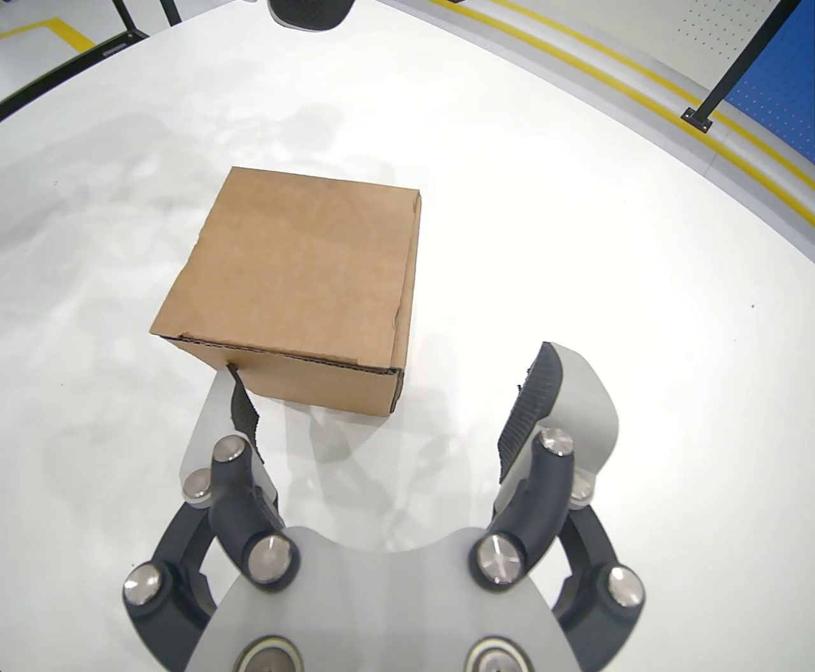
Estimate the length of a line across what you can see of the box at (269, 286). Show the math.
Actual size ~ 8.4 cm
Opposite edges: (179, 274), (411, 305)
Apparent size = sqrt((411 - 179)**2 + (305 - 274)**2) = 234 px
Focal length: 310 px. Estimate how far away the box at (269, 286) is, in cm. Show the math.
Distance from the camera = focal length * actual size / apparent size = 310 * 8.4 / 234 = 11.1 cm
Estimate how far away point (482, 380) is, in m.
0.19
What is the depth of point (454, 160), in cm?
25.5
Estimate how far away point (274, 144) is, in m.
0.26
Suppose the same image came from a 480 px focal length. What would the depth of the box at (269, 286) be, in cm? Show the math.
Distance from the camera = focal length * actual size / apparent size = 480 * 8.4 / 234 = 17.2 cm
